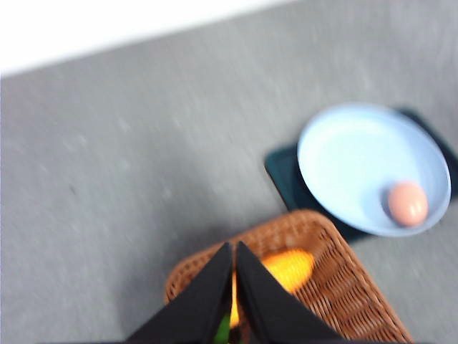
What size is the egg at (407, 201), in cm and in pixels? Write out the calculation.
Physical size ≈ 5.6 cm
Endpoints: (407, 182), (407, 226)
Apparent size = 226 − 182 = 44 px
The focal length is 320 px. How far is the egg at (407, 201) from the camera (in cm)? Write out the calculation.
Depth = focal length × physical size / apparent size = 320 × 5.6 / 44 = 40.7 cm
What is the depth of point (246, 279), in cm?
9.6
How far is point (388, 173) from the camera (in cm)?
48.0
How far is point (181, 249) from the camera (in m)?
0.417
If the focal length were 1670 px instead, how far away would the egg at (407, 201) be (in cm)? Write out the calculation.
Depth = focal length × physical size / apparent size = 1670 × 5.6 / 44 = 212.5 cm
